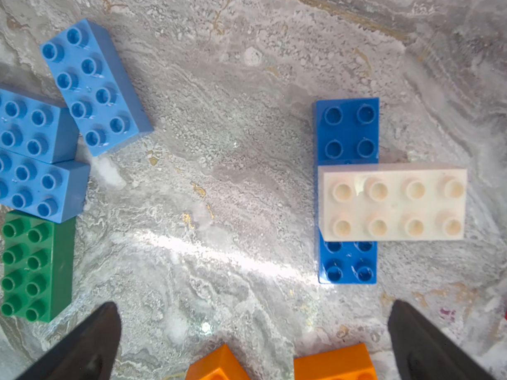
<question>How far forward must the end effector still travel before its fingertips draw level with the white brick at 392,203?</question>
<answer>1.8 in.</answer>
<question>How far forward must the end effector still travel before its fingertips draw level with the dark blue brick at 347,123?</question>
<answer>3.0 in.</answer>
<question>sideways + vertical offset from gripper axis to the dark blue brick at 347,123</question>
<answer>1.9 in right, then 1.5 in up.</answer>
<question>Do I correct left or right to get aligned with the white brick at 392,203?</question>
<answer>Right.</answer>
<question>Where is the white brick at 392,203 vertically relative to where my hand is pointing, in the wrist camera image?</question>
<answer>0.5 in up.</answer>
